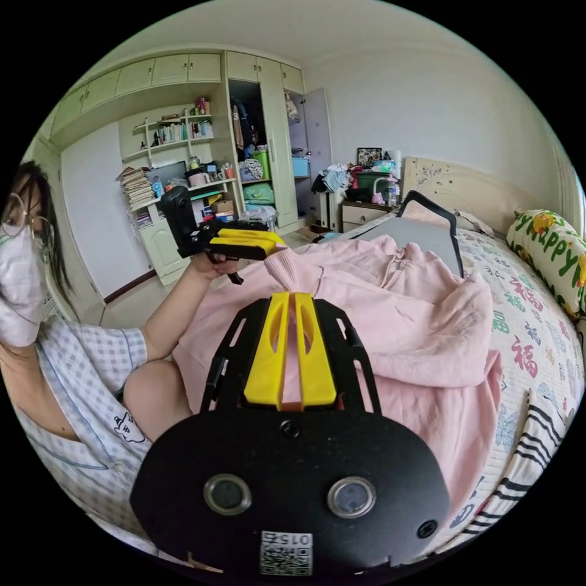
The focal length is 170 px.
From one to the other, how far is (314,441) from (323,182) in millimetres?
2181

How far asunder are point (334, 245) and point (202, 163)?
2.409 meters

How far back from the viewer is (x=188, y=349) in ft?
0.924

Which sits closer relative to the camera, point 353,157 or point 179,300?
point 179,300

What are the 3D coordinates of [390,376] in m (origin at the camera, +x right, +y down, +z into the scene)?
(0.135, 0.114, 0.204)

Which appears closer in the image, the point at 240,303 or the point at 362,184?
the point at 240,303

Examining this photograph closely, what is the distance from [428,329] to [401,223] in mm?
1047

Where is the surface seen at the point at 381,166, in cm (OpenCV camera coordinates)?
(94.2, -138.3, 139.1)

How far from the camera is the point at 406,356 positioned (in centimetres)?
22.2

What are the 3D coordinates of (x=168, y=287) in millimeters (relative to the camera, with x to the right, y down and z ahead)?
(-1403, -85, 1624)

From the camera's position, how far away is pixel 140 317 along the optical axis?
1.242 m

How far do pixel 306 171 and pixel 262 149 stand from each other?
840 mm

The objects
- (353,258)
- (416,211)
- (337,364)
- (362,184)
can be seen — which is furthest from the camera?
(362,184)

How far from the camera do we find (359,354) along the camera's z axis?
0.075 m

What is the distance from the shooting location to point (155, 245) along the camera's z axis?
139.8 centimetres

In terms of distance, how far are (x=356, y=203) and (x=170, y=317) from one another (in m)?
1.935

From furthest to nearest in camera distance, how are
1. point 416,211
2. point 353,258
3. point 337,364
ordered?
point 416,211
point 353,258
point 337,364

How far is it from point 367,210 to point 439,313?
5.399 feet

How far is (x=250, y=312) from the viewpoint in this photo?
0.099 m

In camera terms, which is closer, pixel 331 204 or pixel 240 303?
pixel 240 303

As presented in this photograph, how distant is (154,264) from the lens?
146.9 cm

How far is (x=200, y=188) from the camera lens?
1592 mm

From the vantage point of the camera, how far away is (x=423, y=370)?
0.197 m
